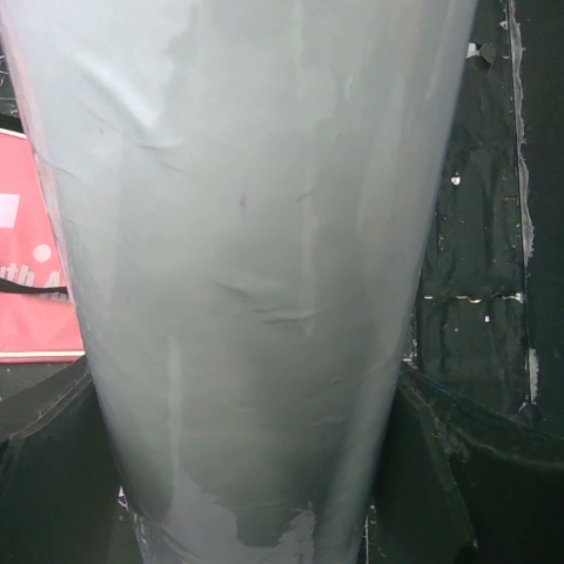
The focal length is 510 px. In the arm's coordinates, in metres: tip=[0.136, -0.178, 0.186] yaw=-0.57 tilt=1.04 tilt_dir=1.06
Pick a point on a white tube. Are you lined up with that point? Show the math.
White tube: pixel (235, 118)
Where the gripper would land if lowered straight down: (245, 347)
Offset right in the picture: about 0.010 m
Offset up in the picture: about 0.021 m
Picture right, in the arm's axes = (cos(yaw), sin(yaw)) = (cos(-0.57), sin(-0.57)) = (0.842, -0.540)
Picture up, in the arm's axes = (-sin(yaw), cos(yaw)) = (0.540, 0.842)
Move = offset right * picture right + offset up * picture up = 0.010 * (0.842, -0.540) + 0.021 * (0.540, 0.842) = (0.020, 0.012) m
New position = tip + move = (0.136, -0.178) + (0.020, 0.012) = (0.156, -0.166) m
Distance to move = sqrt(0.020^2 + 0.012^2) = 0.023 m
Lined up (within 0.02 m)? 0.023 >= 0.02, so no
